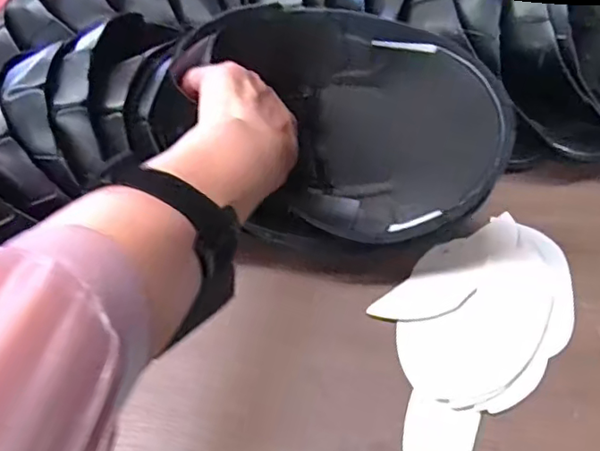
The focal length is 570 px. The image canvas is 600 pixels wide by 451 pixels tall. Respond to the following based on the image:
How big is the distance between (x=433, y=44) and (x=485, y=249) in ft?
0.541

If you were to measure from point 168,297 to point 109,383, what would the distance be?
0.057m

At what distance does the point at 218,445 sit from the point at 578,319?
272 mm

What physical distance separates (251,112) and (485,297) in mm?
221

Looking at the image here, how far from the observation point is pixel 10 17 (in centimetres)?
55.7

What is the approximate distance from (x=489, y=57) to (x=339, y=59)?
0.141 m

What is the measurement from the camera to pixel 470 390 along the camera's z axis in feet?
1.253

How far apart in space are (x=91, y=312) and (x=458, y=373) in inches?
11.01

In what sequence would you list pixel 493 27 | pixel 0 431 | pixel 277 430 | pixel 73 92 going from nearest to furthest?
pixel 0 431
pixel 277 430
pixel 73 92
pixel 493 27

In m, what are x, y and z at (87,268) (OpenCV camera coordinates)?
(-0.074, 0.015, 0.198)

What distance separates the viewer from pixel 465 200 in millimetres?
416

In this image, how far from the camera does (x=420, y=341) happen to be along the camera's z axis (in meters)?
0.410

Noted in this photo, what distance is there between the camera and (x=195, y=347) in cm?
40.3

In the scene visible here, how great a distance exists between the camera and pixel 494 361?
0.396m

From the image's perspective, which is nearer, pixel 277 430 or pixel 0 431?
pixel 0 431

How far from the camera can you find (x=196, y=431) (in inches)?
14.55

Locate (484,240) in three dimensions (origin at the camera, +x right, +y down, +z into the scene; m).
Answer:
(0.149, 0.012, 0.460)

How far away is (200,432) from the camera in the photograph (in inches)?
14.57

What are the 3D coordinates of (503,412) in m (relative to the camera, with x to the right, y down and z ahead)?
(0.134, 0.123, 0.371)

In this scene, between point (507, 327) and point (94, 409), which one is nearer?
point (94, 409)

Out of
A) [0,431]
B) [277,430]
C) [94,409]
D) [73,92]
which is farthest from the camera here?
[73,92]

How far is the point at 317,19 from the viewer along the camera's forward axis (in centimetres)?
40.9

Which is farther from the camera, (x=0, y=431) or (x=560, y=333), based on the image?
(x=560, y=333)
